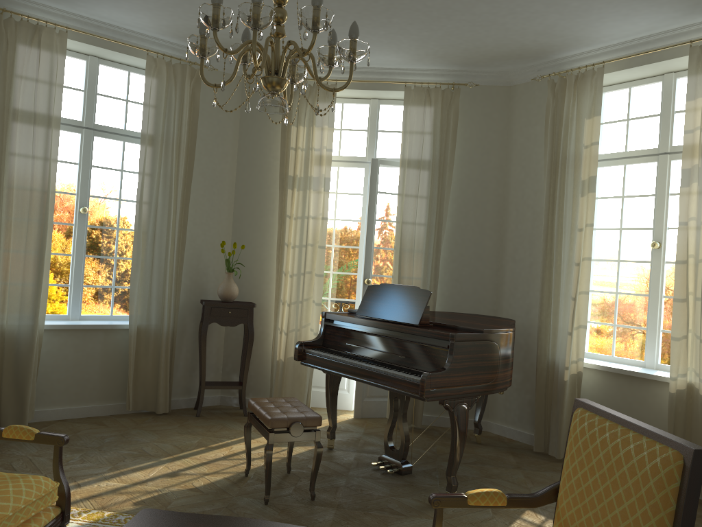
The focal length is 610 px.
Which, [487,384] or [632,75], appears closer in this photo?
[487,384]

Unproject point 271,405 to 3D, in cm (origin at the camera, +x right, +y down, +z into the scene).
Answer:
(-54, 98, 417)

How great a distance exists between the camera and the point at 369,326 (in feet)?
15.3

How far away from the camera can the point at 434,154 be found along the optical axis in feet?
19.9

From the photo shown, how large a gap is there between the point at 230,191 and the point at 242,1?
2117 millimetres

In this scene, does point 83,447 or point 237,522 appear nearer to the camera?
point 237,522

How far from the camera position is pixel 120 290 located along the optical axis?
609 centimetres

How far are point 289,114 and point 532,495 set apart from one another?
480 cm

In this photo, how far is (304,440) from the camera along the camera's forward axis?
3.95m

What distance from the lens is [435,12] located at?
4801mm

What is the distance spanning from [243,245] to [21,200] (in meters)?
1.99

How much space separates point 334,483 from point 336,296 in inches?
103

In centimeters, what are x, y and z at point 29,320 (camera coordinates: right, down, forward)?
(-268, 47, 507)

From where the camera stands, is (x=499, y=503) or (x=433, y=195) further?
(x=433, y=195)

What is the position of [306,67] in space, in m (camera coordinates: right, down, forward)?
(-0.18, -0.81, 2.53)

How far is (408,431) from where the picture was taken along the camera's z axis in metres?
4.67

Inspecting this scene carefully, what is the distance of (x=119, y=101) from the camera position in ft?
19.7

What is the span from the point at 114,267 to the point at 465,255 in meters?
3.51

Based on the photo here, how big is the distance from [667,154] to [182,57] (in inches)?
181

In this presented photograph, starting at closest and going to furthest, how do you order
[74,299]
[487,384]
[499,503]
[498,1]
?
[499,503]
[487,384]
[498,1]
[74,299]

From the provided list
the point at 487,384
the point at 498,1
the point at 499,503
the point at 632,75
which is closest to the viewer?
the point at 499,503

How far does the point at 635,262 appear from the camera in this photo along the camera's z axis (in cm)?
537

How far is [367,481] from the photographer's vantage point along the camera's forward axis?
174 inches
